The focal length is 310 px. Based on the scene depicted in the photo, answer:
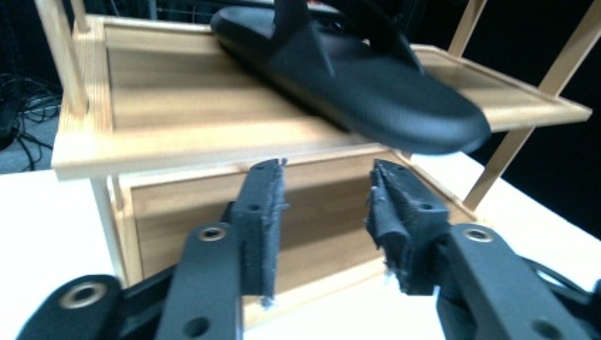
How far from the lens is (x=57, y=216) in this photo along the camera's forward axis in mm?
318

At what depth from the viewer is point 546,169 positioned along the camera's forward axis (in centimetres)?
99.6

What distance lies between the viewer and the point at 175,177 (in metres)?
0.39

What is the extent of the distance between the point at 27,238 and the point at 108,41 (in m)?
0.21

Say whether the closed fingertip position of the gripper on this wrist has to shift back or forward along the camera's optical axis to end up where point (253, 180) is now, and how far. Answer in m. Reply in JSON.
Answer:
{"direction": "back", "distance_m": 0.022}

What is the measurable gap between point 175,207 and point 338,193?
0.21 meters

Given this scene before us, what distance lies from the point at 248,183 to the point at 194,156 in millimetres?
54

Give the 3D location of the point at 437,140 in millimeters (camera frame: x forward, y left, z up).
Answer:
(148, -66, 14)

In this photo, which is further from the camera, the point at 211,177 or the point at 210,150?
the point at 211,177

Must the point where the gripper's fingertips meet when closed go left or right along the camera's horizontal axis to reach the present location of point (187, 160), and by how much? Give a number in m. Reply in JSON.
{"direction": "left", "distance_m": 0.058}

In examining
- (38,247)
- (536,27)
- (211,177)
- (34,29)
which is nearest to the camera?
(38,247)

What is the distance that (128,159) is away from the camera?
121 mm

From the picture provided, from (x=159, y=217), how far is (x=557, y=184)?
1.17m

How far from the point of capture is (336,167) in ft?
1.59

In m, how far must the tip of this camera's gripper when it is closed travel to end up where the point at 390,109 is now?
0.06

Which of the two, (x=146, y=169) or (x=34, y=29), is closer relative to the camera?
(x=146, y=169)

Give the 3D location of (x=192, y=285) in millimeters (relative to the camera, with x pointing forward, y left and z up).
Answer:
(56, 20, -21)

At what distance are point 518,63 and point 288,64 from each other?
3.952 feet

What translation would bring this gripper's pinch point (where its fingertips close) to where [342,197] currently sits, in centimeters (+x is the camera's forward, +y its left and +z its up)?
(31.2, -4.8, -3.1)

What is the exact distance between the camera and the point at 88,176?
11.7 centimetres

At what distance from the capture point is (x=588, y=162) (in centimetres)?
90.1

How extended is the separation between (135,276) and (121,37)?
20.4cm

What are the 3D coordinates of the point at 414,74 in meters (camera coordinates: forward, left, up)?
(0.210, -0.078, 0.066)

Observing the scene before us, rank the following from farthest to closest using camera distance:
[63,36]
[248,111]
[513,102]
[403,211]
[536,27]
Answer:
[536,27] > [513,102] > [248,111] > [63,36] > [403,211]

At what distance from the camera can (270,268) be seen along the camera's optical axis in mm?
79

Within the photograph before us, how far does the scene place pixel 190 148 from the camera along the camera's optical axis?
0.437 ft

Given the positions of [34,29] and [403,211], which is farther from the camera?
[34,29]
